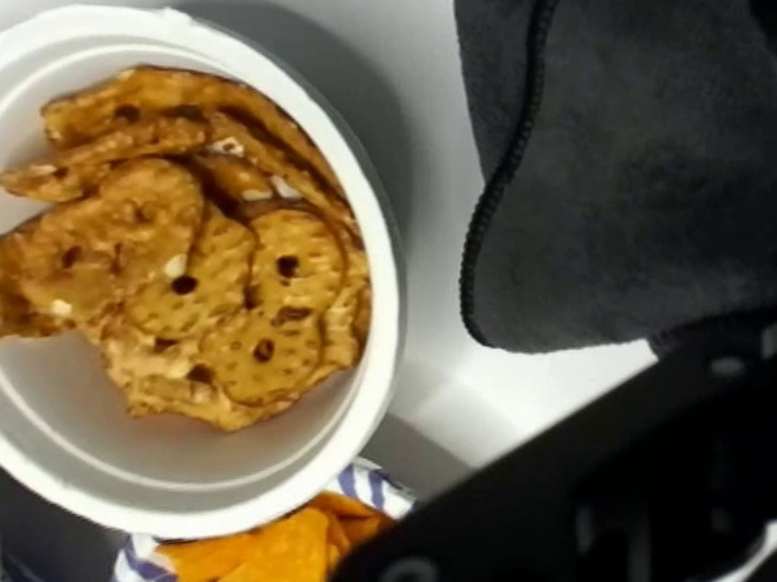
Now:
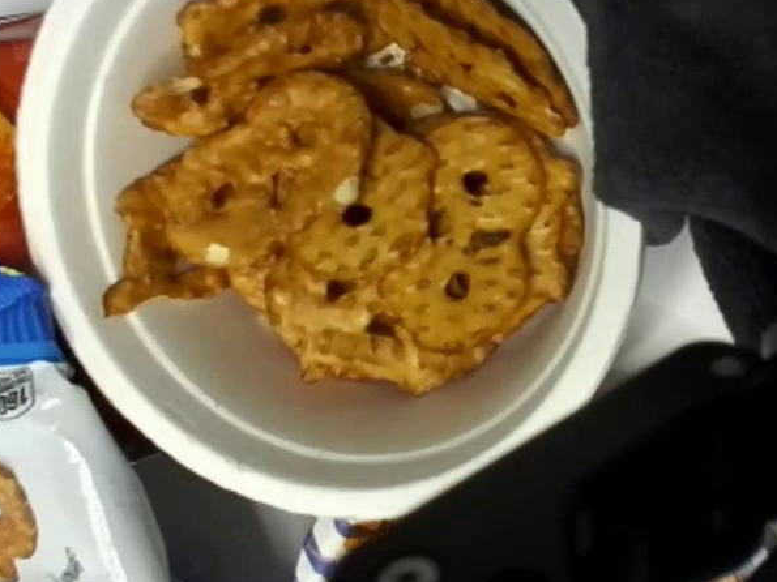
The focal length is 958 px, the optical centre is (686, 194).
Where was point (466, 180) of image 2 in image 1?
[280, 263]
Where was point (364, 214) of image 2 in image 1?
[191, 284]
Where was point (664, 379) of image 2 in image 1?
on the gripper
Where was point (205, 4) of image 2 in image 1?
[66, 103]
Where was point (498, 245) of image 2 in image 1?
[300, 320]
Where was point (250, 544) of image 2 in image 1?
[85, 535]
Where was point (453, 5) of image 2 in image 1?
[274, 128]
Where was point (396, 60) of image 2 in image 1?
[236, 149]
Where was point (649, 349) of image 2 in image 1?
[434, 404]
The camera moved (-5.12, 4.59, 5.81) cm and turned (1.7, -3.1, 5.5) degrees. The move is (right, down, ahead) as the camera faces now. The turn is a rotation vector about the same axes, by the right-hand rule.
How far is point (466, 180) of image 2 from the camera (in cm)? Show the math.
Match in image 1: (280, 263)
Lens distortion: small
Corrected for the turn = (280, 263) rotated by (-1.7, 3.1, -5.5) degrees = (348, 325)
Parallax in y = 325 - 180 = 145 px
Pixels from centre = 325 - 194 = 131 px
Depth = (focal length · move down - pixels from centre · move ahead) / parallax = (958 · 4.59 - 131 · 5.81) / 145 = (4397.22 - 761.11) / 145 = 3636.11 / 145 = 25.1 cm
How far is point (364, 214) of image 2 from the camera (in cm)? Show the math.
Match in image 1: (191, 284)
Lens distortion: small
Corrected for the turn = (191, 284) rotated by (-1.7, 3.1, -5.5) degrees = (265, 354)
Parallax in y = 354 - 214 = 140 px
Pixels from centre = 354 - 194 = 160 px
Depth = (focal length · move down - pixels from centre · move ahead) / parallax = (958 · 4.59 - 160 · 5.81) / 140 = (4397.22 - 929.6) / 140 = 3467.62 / 140 = 24.8 cm
